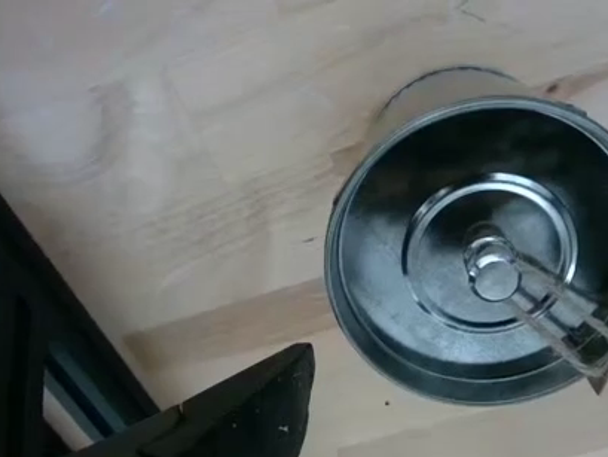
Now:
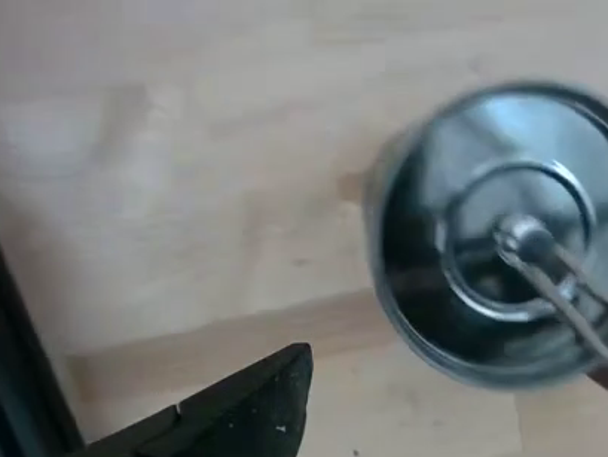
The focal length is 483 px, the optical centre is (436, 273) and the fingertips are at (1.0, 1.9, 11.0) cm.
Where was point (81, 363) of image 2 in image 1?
[135, 341]
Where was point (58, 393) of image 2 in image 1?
[124, 367]
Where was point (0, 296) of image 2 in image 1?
[51, 296]
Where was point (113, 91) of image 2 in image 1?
[96, 90]
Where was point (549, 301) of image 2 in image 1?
[523, 321]
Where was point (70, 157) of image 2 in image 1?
[77, 161]
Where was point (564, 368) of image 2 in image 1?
[547, 382]
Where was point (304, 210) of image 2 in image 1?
[304, 190]
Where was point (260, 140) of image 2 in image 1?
[247, 124]
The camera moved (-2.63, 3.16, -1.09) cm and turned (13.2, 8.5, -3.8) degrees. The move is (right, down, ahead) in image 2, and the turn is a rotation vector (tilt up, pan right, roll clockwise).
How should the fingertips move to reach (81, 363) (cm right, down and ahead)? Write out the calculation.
Same point in image 1: (135, 341)
Lens distortion: small
Without the rotation = (135, 341) rotated by (-13.2, -8.5, 3.8) degrees = (-8, 449)
Parallax in x = -8 − 81 = -89 px
Pixels from centre = -8 − 436 = -444 px
Depth = (focal length × move right − pixels from centre × move ahead) / parallax = (483 × (-2.63) − (-444) × (-1.09)) / (-89) = (-1270.29 − 483.96) / (-89) = -1754.25 / (-89) = 19.7 cm
Right of the camera ≈ -14.7 cm
Down from the camera ≈ 3.7 cm
From the fingertips = (right, down, depth) − fingertips = (-14.7, 3.7, 19.7) − (1.0, 1.9, 11.0) = (-15.7, 1.8, 8.7) cm
Between the fingers? no
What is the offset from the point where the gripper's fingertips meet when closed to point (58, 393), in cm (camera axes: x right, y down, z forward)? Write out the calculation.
Same point in image 1: (124, 367)
Lens distortion: small
Without the rotation = (124, 367) rotated by (-13.2, -8.5, 3.8) degrees = (-31, 482)
Parallax in x = -31 − 58 = -89 px
Pixels from centre = -31 − 436 = -467 px
Depth = (focal length × move right − pixels from centre × move ahead) / parallax = (483 × (-2.63) − (-467) × (-1.09)) / (-89) = (-1270.29 − 509.03) / (-89) = -1779.32 / (-89) = 20.0 cm
Right of the camera ≈ -15.9 cm
Down from the camera ≈ 5.0 cm
From the fingertips = (right, down, depth) − fingertips = (-15.9, 5.0, 20.0) − (1.0, 1.9, 11.0) = (-16.9, 3.1, 9.0) cm
Between the fingers? no
